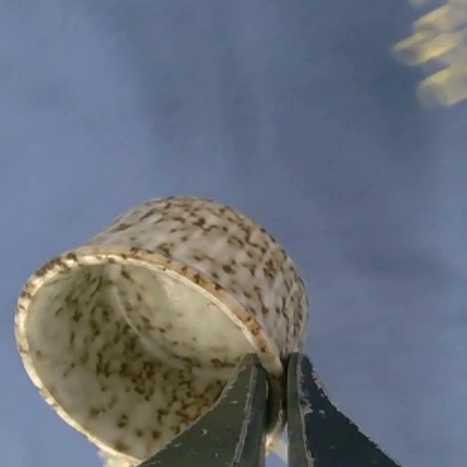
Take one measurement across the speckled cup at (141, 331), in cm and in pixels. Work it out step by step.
Real size ≈ 7.6 cm
Opposite edges: (41, 393), (280, 247)
Apparent size = √((280 − 41)² + (393 − 247)²) = 280 px
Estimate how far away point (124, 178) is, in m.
0.29
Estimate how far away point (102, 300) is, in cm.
17.1
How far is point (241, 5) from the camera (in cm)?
23.5
